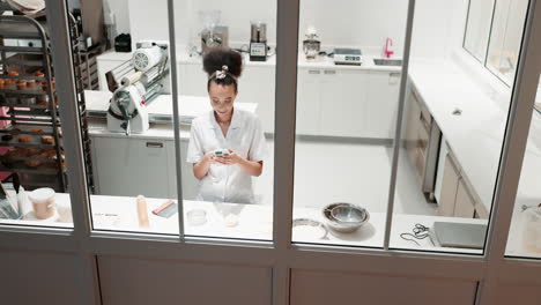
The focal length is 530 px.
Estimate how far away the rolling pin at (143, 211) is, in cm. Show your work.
Edges: (140, 195), (144, 228)
Real span: about 15.5 cm
Span in pixels = sqrt((144 - 140)^2 + (228 - 195)^2) = 33 px
Depth = focal length * real span / span in pixels = 530 * 15.5 / 33 = 248.9 cm
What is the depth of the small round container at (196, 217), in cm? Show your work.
Edges: (186, 217), (206, 217)
Real span: about 9.6 cm
Span in pixels = 206 - 186 = 20 px
Depth = focal length * real span / span in pixels = 530 * 9.6 / 20 = 254.4 cm
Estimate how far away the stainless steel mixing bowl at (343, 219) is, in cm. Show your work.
Edges: (322, 216), (369, 216)
Real span: about 21.8 cm
Span in pixels = 369 - 322 = 47 px
Depth = focal length * real span / span in pixels = 530 * 21.8 / 47 = 245.8 cm
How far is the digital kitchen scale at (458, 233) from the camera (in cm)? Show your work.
Edges: (430, 232), (485, 235)
Real span: about 24.5 cm
Span in pixels = sqrt((485 - 430)^2 + (235 - 232)^2) = 55 px
Depth = focal length * real span / span in pixels = 530 * 24.5 / 55 = 236.1 cm
